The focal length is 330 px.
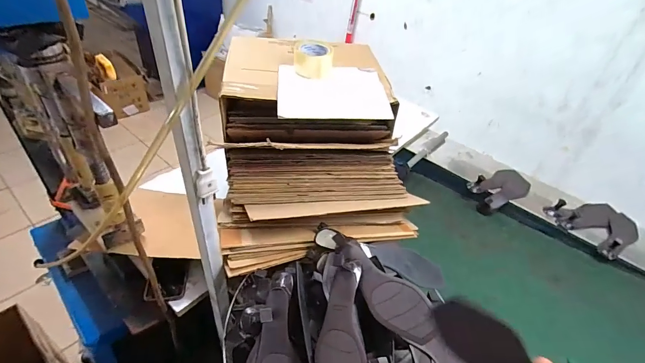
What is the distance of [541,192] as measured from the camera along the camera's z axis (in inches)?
42.69

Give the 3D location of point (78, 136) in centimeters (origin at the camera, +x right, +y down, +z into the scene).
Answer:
(-38.9, -7.1, 53.0)

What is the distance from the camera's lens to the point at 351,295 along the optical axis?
55.2 centimetres

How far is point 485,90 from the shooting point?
6.138ft

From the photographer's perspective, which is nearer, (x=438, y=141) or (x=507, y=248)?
(x=507, y=248)

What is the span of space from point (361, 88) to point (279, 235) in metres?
0.445

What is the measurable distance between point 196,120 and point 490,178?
0.962 metres

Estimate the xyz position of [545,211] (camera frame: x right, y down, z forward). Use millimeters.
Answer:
(698, 93, 1041)

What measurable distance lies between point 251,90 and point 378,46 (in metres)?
1.562

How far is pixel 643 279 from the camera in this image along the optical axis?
858mm

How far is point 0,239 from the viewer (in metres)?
1.705

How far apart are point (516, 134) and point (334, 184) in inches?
56.93

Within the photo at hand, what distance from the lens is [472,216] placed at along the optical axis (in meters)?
1.087

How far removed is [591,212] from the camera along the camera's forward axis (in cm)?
106.1

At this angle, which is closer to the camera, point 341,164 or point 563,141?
point 341,164

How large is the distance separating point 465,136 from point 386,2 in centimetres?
94.4

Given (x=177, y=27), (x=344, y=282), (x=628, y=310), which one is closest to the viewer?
(x=177, y=27)

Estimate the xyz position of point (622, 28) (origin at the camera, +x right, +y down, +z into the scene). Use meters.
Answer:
(1.319, -0.674, 1.464)

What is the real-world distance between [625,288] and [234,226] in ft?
3.255

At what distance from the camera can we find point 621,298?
0.848 m

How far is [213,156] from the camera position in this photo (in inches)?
34.59

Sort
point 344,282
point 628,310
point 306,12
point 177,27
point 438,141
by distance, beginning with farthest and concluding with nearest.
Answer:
point 306,12 → point 438,141 → point 628,310 → point 344,282 → point 177,27

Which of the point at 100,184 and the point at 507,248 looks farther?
the point at 507,248
